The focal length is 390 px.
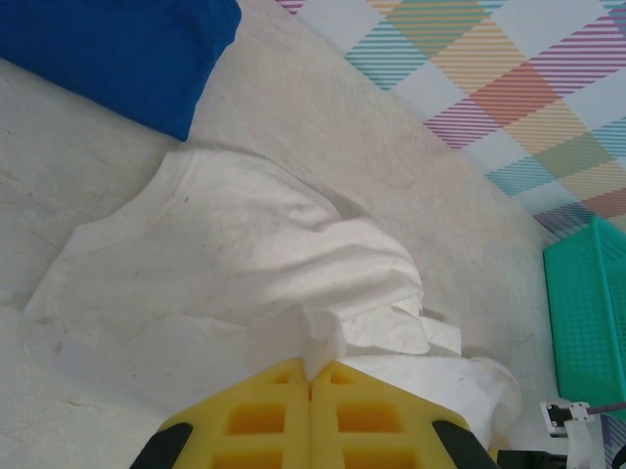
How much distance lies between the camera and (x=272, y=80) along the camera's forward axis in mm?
448

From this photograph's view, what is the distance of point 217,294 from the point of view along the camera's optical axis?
33.7 cm

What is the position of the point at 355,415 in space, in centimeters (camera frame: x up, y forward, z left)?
(-3.4, 7.2, -0.9)

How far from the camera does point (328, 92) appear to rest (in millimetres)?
500

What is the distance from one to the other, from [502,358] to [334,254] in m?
0.378

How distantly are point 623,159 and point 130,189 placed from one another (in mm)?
717

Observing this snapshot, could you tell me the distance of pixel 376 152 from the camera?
0.525 m

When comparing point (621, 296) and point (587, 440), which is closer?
point (587, 440)

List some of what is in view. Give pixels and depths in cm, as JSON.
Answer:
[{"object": "t-shirt", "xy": [245, 264], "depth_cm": 34.3}]

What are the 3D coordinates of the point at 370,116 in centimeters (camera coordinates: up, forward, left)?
(16.7, 53.7, -8.8)

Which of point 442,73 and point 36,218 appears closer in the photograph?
point 36,218

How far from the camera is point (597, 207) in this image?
0.724 m

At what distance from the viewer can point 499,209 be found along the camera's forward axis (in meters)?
0.688

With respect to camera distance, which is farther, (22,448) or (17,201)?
(17,201)

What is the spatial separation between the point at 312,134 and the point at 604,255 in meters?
0.689

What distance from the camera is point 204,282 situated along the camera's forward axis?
338mm

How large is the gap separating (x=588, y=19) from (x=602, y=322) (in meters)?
0.452

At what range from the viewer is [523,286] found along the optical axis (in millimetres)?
672
